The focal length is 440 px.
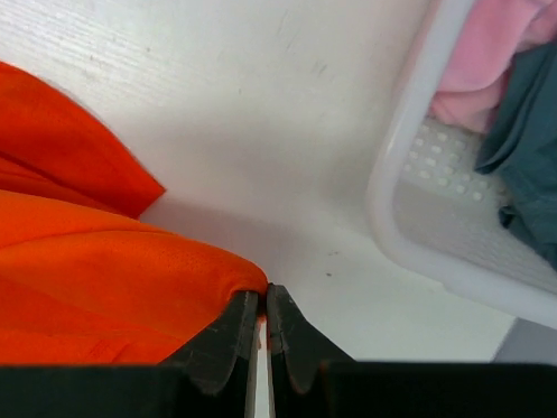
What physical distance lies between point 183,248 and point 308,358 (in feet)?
0.290

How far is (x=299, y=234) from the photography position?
0.313 metres

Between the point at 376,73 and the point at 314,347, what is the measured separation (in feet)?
0.813

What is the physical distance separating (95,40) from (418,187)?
231 millimetres

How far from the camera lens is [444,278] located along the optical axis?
0.740 feet

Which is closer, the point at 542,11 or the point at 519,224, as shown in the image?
the point at 542,11

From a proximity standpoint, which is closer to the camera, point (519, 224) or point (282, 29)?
point (282, 29)

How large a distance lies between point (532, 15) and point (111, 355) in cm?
31.9

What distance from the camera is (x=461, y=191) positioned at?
32.8 cm

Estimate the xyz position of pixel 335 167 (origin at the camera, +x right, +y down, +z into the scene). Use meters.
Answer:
(0.039, -0.028, 0.307)

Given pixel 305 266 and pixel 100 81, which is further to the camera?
pixel 305 266

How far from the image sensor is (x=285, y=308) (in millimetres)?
111

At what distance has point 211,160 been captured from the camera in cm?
28.8

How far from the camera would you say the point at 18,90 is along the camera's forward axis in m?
0.245

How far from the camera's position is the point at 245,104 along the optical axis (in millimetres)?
284

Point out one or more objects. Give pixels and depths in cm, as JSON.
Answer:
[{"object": "white basket", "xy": [445, 222], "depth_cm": 29.0}]

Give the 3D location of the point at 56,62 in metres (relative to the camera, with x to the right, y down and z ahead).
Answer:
(-0.129, -0.085, 0.255)

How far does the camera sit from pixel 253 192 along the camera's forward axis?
11.76 inches
